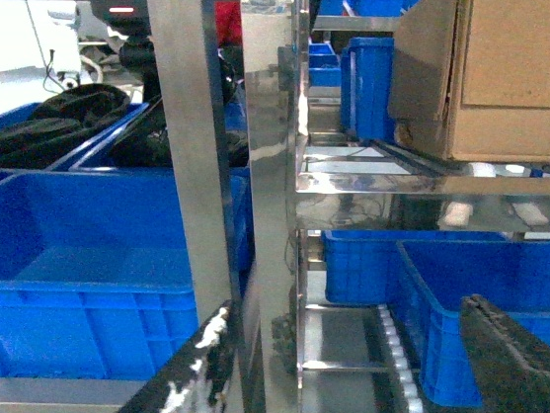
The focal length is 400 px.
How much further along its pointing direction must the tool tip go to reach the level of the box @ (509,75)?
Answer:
approximately 310 millimeters
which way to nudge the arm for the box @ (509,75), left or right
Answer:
right
